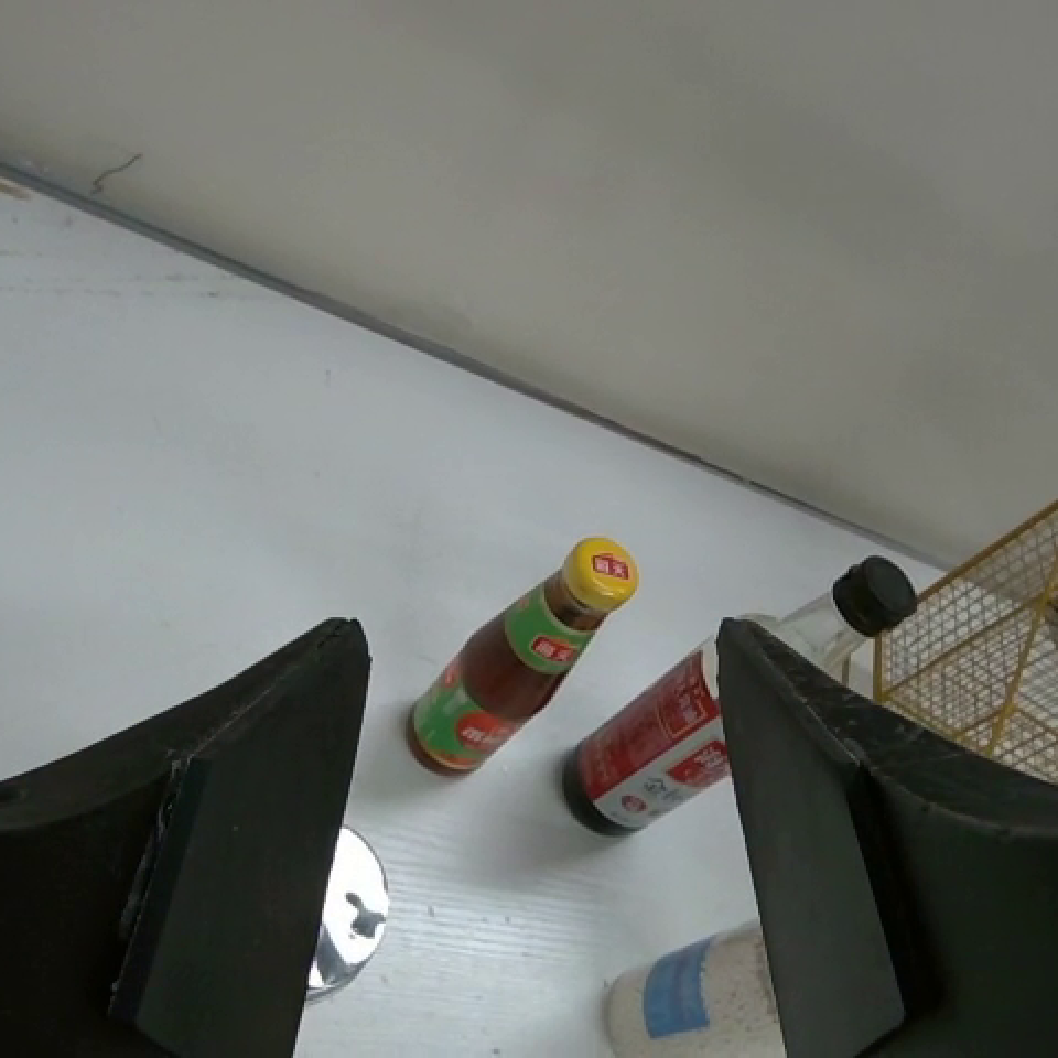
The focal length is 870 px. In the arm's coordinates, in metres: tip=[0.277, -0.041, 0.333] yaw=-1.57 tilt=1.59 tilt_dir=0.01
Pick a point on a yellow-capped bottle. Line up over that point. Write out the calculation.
Yellow-capped bottle: at (512, 666)
Going straight down, the gripper lands at: (199, 1014)
Error right in the picture ≈ 0.089 m
Error up in the picture ≈ 0.137 m
Picture right, in the arm's axes = (cos(yaw), sin(yaw)) = (cos(-1.57), sin(-1.57)) = (0.001, -1.000)
Picture up, in the arm's axes = (-sin(yaw), cos(yaw)) = (1.000, 0.001)
Move = error right · picture right + error up · picture up = 0.089 · (0.001, -1.000) + 0.137 · (1.000, 0.001) = (0.137, -0.089) m
Target = tip + move = (0.277, -0.041) + (0.137, -0.089) = (0.414, -0.130) m
Length of the move = √(0.137² + (-0.089)²) = 0.163 m
Lined up to begin with (within 0.02 m)? 0.163 ≥ 0.02, so no
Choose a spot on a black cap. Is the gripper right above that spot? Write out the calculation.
Black cap: at (873, 596)
Going straight down, the gripper lands at: (199, 1014)
Error right in the picture ≈ 0.198 m
Error up in the picture ≈ 0.133 m
Picture right, in the arm's axes = (cos(yaw), sin(yaw)) = (cos(-1.57), sin(-1.57)) = (0.001, -1.000)
Picture up, in the arm's axes = (-sin(yaw), cos(yaw)) = (1.000, 0.001)
Move = error right · picture right + error up · picture up = 0.198 · (0.001, -1.000) + 0.133 · (1.000, 0.001) = (0.133, -0.198) m
Target = tip + move = (0.277, -0.041) + (0.133, -0.198) = (0.410, -0.239) m
Length of the move = √(0.133² + (-0.198)²) = 0.239 m
Lined up (within 0.02 m)? 0.239 ≥ 0.02, so no
